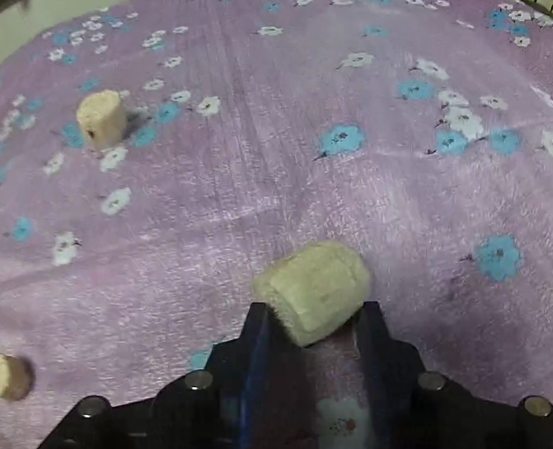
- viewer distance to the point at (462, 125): 17 cm
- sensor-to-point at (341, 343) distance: 12 cm
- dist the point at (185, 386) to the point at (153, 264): 8 cm
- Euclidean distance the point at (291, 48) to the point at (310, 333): 23 cm
